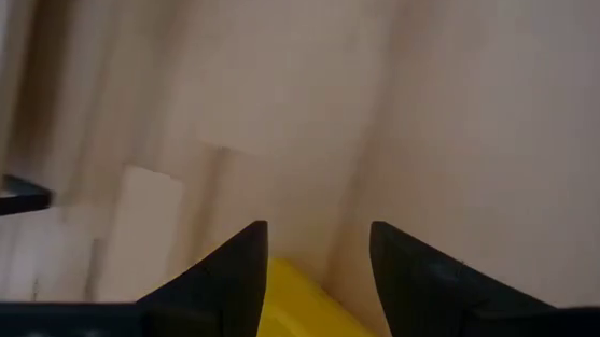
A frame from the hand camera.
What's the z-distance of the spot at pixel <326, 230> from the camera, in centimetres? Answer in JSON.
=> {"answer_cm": 18.8}
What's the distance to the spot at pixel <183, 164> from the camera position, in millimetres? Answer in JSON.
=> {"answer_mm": 200}
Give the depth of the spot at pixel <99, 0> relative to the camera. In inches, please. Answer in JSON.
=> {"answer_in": 8.1}
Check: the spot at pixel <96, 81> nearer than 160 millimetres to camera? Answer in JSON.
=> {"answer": false}
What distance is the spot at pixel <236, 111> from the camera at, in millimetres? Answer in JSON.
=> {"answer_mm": 194}
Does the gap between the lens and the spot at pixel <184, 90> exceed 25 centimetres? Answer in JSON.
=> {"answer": false}
